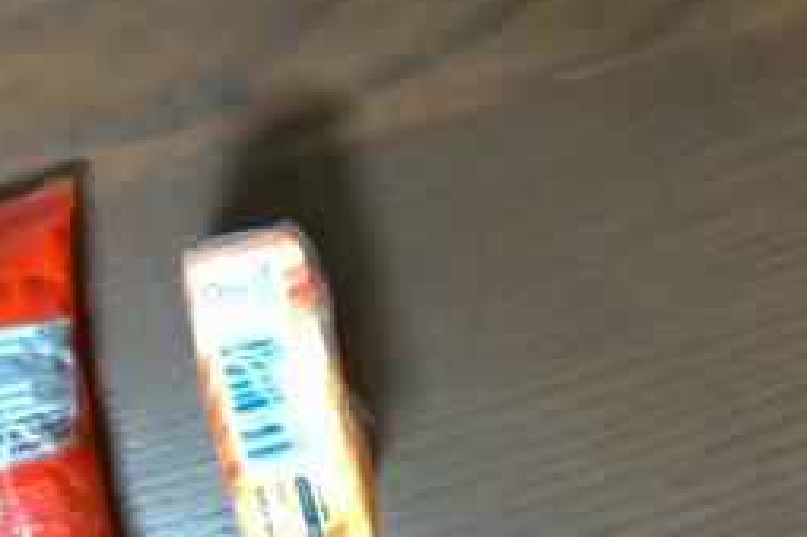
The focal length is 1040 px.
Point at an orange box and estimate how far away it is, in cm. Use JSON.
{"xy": [274, 389], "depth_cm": 20.8}
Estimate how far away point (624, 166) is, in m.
0.26
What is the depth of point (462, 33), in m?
0.26
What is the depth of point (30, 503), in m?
0.24
